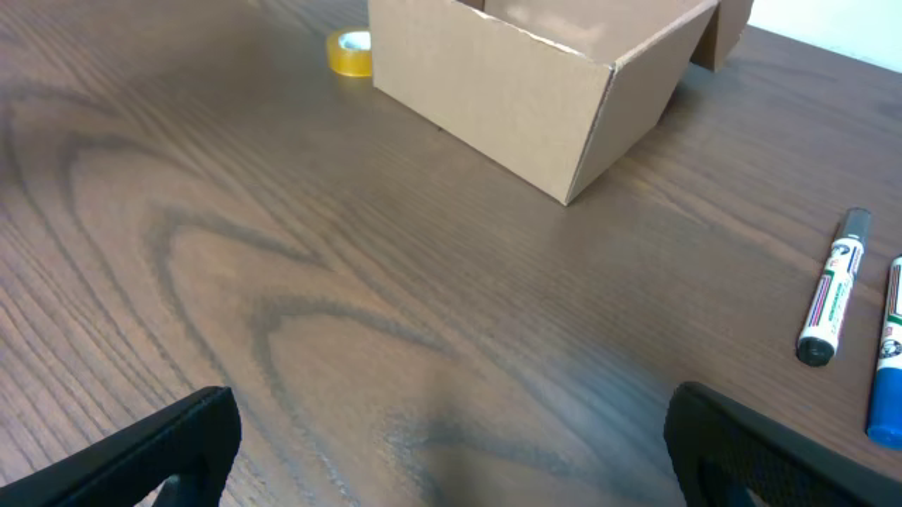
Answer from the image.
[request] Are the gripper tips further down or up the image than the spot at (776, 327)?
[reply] Down.
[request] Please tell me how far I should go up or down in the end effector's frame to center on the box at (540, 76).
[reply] Up: 0.054 m.
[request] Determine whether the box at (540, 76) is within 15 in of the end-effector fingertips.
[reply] Yes.
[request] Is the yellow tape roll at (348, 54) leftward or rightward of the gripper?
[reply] Left.
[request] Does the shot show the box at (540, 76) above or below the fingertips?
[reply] Above.
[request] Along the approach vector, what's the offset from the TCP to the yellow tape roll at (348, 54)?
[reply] 0.337 m.
